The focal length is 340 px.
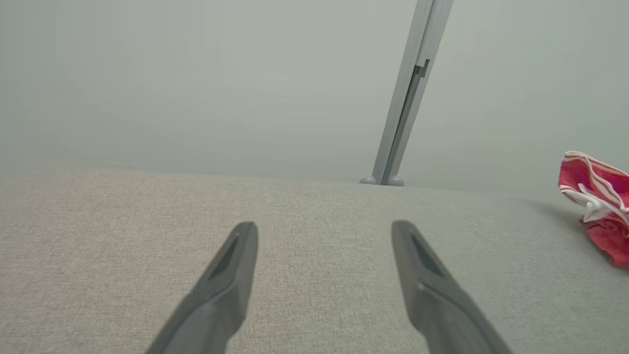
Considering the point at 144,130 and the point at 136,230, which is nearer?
the point at 136,230

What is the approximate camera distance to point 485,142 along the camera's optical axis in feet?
2.571

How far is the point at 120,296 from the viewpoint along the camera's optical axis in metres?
0.240

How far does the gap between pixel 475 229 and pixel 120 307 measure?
1.158 ft

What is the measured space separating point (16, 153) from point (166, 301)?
0.619 m

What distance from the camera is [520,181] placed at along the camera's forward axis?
85.3 cm

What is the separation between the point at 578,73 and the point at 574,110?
91mm

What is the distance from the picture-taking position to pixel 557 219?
1.474 ft

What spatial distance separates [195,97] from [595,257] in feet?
2.128

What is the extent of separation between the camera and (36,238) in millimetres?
285

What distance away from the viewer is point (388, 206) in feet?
1.335

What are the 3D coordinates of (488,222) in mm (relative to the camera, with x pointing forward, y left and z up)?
(406, -213, -56)

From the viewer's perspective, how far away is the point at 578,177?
0.441m

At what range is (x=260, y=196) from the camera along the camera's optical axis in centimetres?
39.2

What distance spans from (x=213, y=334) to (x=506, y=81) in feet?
2.630

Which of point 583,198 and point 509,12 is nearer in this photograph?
point 583,198

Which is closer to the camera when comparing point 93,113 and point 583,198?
point 583,198

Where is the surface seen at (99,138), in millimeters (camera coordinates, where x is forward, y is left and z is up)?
(649, 401, 71)

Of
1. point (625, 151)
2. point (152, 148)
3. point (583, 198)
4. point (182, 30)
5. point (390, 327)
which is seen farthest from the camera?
point (625, 151)

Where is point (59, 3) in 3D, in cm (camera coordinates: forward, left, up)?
(54.1, 40.1, 27.3)

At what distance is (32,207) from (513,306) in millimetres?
445

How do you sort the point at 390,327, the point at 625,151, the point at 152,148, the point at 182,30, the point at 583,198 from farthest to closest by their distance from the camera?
the point at 625,151
the point at 152,148
the point at 182,30
the point at 583,198
the point at 390,327

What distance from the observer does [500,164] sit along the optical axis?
82.2cm
